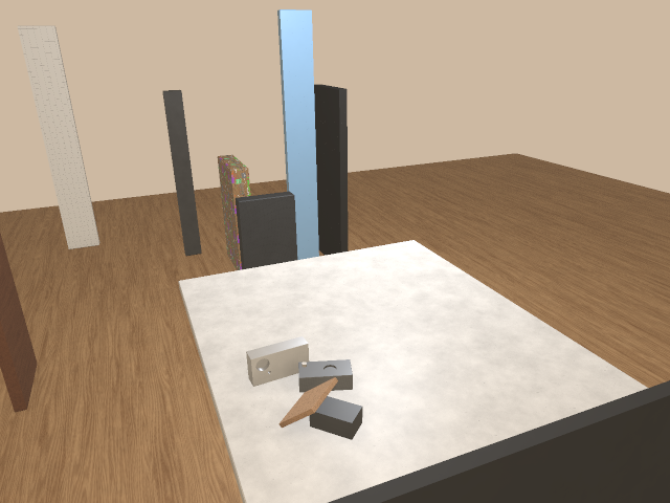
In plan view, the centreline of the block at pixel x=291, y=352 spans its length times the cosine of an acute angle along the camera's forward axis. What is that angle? Approximately 64 deg
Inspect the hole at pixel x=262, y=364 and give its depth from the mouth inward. Approximately 11 millimeters
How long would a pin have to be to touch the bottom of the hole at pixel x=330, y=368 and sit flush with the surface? Approximately 5 millimeters
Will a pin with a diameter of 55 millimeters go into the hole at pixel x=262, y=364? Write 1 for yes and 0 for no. 0
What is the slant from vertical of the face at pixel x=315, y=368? Approximately 90 deg
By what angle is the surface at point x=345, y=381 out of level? Approximately 90 deg
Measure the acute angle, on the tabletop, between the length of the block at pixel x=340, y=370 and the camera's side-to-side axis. Approximately 4 deg
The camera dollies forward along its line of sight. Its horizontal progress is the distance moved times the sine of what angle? Approximately 68 deg
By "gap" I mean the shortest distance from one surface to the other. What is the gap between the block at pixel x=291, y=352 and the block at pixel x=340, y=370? Approximately 11 millimeters
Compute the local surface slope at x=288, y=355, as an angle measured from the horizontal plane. Approximately 89 deg
